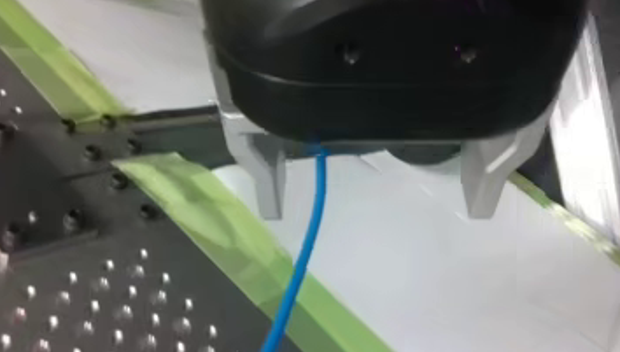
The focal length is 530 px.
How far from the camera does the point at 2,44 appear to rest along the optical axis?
1.341 feet

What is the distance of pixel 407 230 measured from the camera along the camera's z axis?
1.410 ft

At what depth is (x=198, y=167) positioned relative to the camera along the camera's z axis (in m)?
0.370

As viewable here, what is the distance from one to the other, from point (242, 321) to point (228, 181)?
0.114 m

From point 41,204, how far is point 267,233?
129 mm

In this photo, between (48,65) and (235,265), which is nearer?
(235,265)

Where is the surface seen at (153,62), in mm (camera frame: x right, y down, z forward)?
(-141, -102, 489)

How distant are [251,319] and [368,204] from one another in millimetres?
182

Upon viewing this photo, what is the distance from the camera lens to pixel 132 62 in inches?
18.58

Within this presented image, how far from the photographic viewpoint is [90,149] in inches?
13.57

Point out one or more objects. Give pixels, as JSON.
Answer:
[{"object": "blue cable", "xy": [302, 256]}]

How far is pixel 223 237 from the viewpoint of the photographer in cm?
32.7

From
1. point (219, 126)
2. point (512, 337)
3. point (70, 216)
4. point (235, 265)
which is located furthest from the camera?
point (219, 126)

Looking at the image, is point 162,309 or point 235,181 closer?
point 162,309

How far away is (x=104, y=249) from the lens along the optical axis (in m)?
0.285

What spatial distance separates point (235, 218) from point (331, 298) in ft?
0.261

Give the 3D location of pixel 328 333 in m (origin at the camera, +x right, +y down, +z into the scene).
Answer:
(0.010, 0.090, 0.300)

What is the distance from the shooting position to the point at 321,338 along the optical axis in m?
0.294
